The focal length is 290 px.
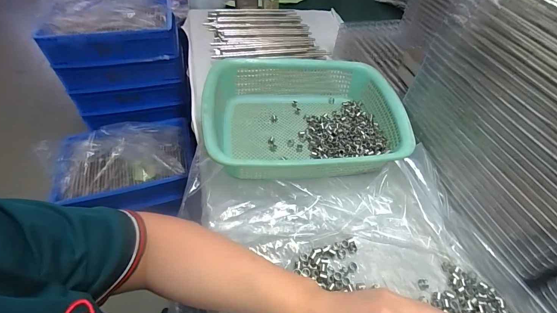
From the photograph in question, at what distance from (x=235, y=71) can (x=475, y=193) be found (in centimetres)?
39.6

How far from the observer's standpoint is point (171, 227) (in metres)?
0.330

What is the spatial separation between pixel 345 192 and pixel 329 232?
0.228 ft

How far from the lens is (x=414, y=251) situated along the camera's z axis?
0.368 metres

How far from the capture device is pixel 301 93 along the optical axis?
538 millimetres

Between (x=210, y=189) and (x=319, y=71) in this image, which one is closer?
(x=210, y=189)

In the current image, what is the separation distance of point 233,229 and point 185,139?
879 mm

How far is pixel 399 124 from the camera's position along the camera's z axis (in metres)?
0.434

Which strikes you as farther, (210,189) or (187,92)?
(187,92)

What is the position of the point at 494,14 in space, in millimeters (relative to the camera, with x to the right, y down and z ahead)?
(231, -151, 288)

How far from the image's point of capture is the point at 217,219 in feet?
1.264

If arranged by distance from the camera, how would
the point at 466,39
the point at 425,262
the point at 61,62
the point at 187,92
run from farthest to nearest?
1. the point at 187,92
2. the point at 61,62
3. the point at 425,262
4. the point at 466,39

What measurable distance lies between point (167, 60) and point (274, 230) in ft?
3.050

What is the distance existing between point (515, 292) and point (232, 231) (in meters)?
0.338

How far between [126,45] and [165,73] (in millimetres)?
153

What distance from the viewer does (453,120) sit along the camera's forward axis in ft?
1.194

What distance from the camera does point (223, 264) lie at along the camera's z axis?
29.5 cm

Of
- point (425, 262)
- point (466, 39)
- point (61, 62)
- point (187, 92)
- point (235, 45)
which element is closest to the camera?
point (466, 39)

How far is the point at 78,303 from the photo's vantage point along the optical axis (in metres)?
0.218

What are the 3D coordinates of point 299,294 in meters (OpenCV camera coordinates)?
(0.021, 0.127, 0.271)

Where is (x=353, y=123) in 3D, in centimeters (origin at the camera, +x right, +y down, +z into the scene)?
(13.3, -5.7, 49.7)

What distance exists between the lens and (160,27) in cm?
103.6

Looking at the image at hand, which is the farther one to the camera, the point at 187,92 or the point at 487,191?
the point at 187,92
